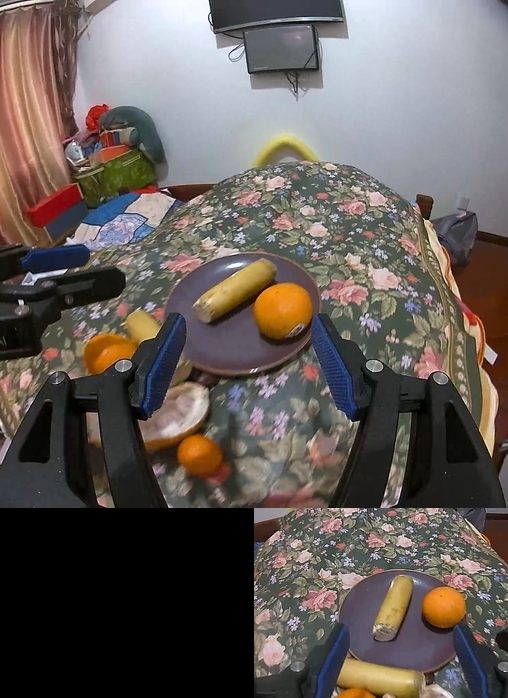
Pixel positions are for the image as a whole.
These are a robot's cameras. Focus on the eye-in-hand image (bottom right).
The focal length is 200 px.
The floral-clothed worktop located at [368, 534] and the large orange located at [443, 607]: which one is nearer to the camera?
large orange
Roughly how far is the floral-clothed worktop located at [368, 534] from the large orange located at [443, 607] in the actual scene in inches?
12.0
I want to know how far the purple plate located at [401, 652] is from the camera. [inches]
10.5
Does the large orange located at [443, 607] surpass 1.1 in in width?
yes
